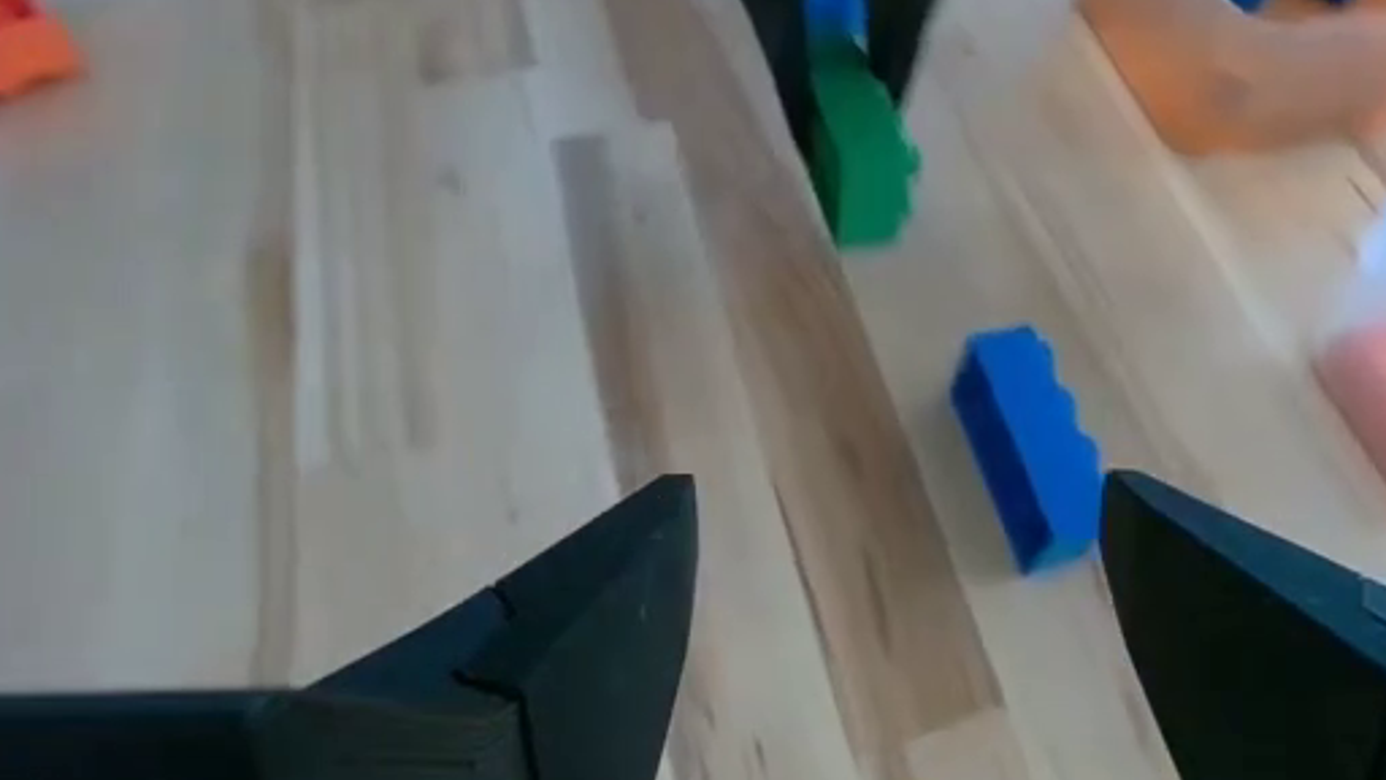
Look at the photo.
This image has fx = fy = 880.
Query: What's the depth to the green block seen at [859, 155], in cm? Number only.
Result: 25.8
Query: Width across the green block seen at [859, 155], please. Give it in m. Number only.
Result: 0.029
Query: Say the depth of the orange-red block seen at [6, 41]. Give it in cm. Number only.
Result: 29.7
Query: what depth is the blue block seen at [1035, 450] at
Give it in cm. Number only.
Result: 23.9
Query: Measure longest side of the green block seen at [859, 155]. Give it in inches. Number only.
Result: 2.3
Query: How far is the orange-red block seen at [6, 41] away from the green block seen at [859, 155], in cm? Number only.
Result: 29.6
